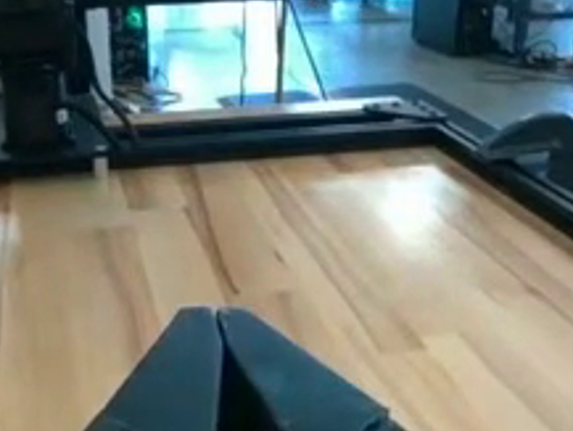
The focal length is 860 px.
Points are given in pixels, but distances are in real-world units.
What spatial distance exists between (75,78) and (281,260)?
1.017ft

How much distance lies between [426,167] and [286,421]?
70.0 cm

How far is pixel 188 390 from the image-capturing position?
8.0 centimetres

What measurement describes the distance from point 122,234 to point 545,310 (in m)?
0.285

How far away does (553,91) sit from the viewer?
4.591 meters

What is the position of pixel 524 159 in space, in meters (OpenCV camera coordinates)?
(0.189, -0.046, 0.731)

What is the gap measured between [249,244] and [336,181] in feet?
0.504

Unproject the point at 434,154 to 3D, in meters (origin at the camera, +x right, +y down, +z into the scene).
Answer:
(0.130, -0.056, 0.805)

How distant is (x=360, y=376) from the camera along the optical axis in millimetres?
449

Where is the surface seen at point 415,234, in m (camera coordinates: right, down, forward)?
(0.089, 0.013, 0.630)

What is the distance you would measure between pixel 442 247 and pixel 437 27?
5083 millimetres

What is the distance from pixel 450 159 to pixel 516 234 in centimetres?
16.6

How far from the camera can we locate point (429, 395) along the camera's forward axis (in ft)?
1.437

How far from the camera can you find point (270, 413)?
0.266 feet

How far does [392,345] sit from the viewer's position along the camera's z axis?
48.2 cm

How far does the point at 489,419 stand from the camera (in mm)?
423

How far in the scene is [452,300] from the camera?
53.6 centimetres

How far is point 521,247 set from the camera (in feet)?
2.005
